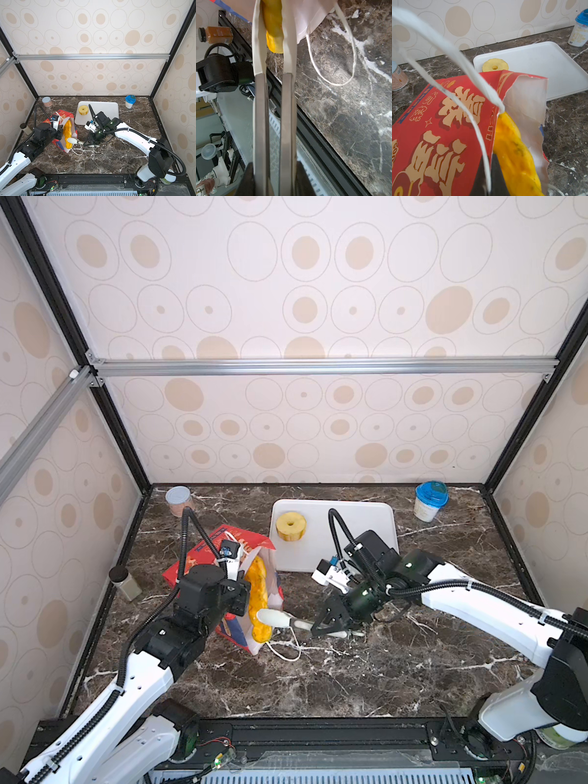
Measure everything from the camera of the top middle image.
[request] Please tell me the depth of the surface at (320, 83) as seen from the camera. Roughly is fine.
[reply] 27 cm.
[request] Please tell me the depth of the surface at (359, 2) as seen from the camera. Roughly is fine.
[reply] 19 cm.
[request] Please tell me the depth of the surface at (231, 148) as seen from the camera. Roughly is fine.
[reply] 76 cm.
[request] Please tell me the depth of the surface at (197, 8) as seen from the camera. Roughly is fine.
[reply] 45 cm.
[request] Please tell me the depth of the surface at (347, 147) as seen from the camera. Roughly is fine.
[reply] 26 cm.
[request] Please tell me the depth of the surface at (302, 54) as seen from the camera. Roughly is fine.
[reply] 28 cm.
